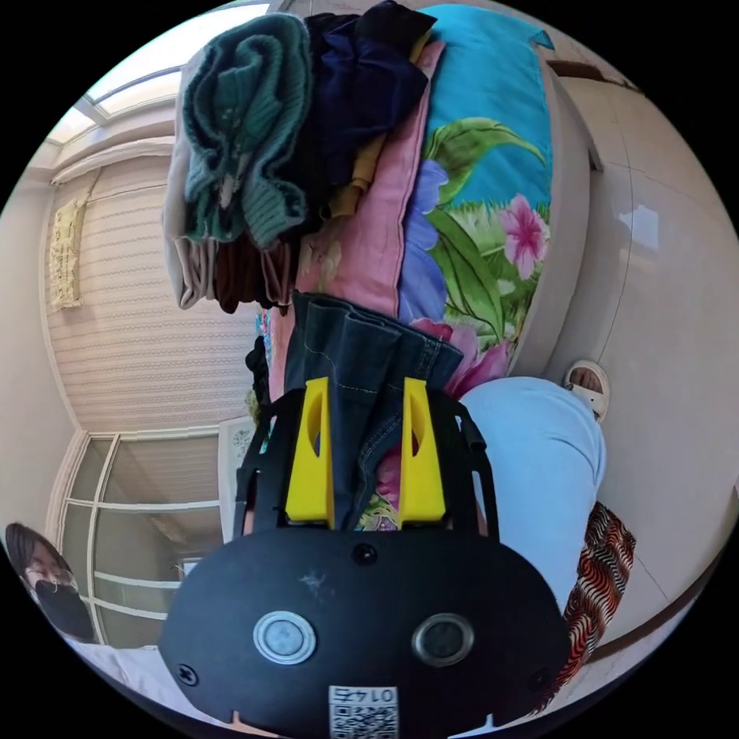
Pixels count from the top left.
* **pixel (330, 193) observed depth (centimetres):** 18
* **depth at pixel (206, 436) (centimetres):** 179
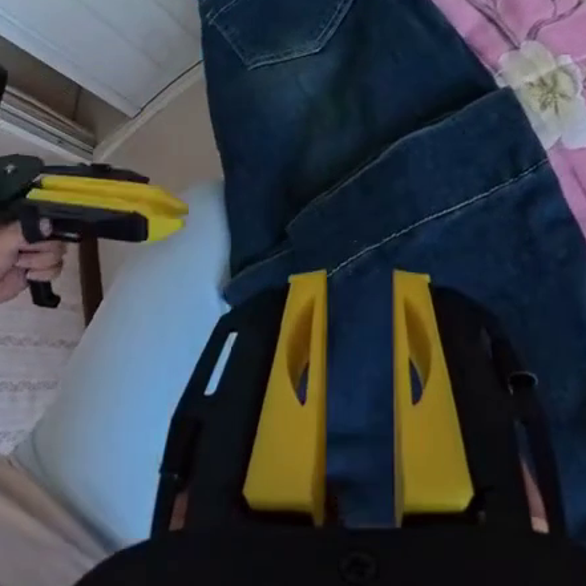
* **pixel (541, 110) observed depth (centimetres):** 20
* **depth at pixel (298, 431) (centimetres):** 7
